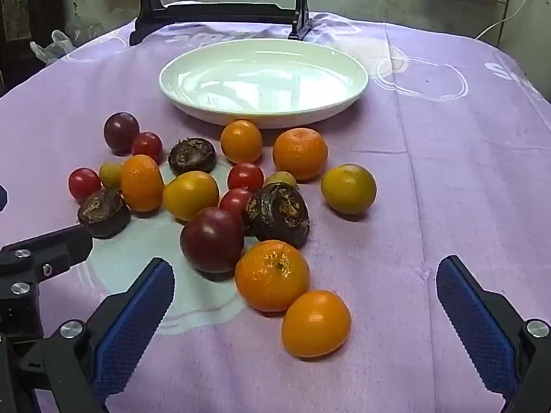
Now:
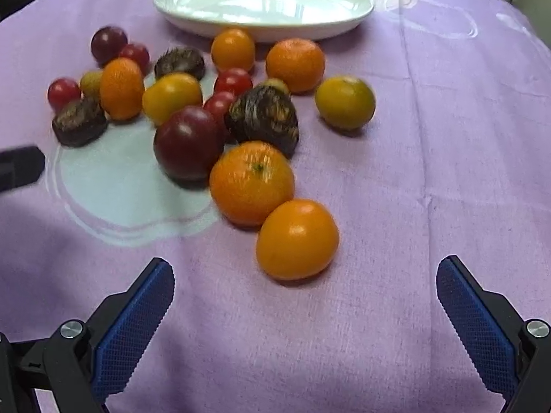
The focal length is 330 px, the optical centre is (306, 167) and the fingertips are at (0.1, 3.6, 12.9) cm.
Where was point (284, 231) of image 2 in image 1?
[304, 319]
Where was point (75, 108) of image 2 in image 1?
[98, 201]
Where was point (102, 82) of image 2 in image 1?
[122, 178]
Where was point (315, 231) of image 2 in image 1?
[330, 316]
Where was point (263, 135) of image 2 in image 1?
[279, 233]
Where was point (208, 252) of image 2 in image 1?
[239, 336]
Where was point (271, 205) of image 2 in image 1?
[291, 297]
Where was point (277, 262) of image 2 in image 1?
[299, 343]
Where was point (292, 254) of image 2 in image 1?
[312, 336]
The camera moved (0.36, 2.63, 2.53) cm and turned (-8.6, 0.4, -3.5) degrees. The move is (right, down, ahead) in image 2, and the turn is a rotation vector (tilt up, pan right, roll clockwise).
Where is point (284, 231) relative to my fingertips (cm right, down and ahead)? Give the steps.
Same point in image 1: (304, 319)
Lens distortion: too large to triangulate
Depth ≈ 13.8 cm
Right of the camera = (x − centre x) × depth / focal length = (284 − 306) × 13.8 / 330 = -0.9 cm
Down from the camera = (y − centre y) × depth / focal length = (231 − 167) × 13.8 / 330 = 2.7 cm
From the fingertips = (right, down, depth) − fingertips = (-0.9, 2.7, 13.8) − (0.1, 3.6, 12.9) = (-1.0, -0.9, 0.9) cm
If I closed now, would that point be between the fingertips? maybe
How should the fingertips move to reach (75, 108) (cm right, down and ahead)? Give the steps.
Same point in image 1: (98, 201)
Lens distortion: too large to triangulate
Depth ≈ 19.0 cm
Right of the camera ≈ -16.5 cm
Down from the camera ≈ -4.2 cm
From the fingertips = (right, down, depth) − fingertips = (-16.5, -4.2, 19.0) − (0.1, 3.6, 12.9) = (-16.6, -7.8, 6.1) cm
If I closed now, would that point be between the fingertips? no
